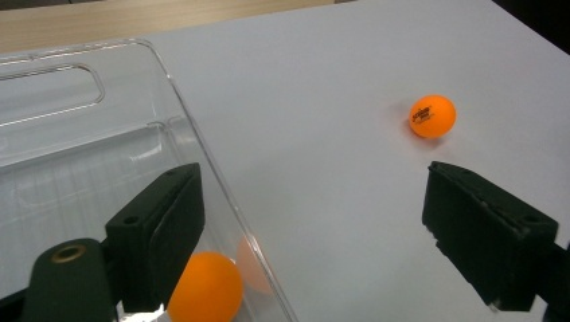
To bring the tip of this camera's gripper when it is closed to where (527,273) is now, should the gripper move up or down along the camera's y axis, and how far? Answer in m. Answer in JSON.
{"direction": "down", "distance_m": 0.018}

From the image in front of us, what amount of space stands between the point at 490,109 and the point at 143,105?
14.25 inches

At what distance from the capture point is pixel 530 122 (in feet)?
1.08

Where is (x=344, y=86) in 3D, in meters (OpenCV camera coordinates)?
(0.063, -0.077, 0.302)

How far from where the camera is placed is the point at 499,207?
67 millimetres

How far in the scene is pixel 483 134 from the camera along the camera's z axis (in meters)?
0.30

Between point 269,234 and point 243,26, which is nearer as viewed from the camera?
point 269,234

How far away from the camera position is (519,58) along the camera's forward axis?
1.314ft

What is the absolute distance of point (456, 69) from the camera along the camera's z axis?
35.8 centimetres

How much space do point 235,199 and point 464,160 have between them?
220 mm

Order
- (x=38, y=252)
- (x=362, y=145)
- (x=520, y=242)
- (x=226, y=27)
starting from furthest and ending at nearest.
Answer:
(x=226, y=27), (x=362, y=145), (x=38, y=252), (x=520, y=242)

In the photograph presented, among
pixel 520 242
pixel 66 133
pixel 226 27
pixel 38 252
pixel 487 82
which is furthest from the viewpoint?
pixel 487 82

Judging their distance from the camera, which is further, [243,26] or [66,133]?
[243,26]

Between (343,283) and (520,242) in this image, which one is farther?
(343,283)

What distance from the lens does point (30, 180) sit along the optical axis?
0.631ft

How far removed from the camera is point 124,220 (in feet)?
0.21

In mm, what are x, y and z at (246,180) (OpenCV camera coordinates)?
(-28, 15, 222)

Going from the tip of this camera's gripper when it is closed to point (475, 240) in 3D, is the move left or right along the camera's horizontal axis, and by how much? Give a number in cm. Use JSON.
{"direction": "right", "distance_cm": 3.8}

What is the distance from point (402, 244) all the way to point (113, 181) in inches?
8.45

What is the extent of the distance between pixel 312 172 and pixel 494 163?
18.9 cm

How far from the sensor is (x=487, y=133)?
30.4 centimetres

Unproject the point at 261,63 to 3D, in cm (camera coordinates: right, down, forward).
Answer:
(-2.3, -9.9, 29.6)

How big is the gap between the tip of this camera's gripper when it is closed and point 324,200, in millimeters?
117

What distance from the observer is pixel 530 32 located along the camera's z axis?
0.45 m

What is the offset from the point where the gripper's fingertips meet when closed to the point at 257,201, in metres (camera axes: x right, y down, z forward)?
(-0.030, 0.024, 0.101)

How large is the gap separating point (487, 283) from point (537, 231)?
0.058 feet

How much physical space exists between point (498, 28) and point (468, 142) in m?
0.27
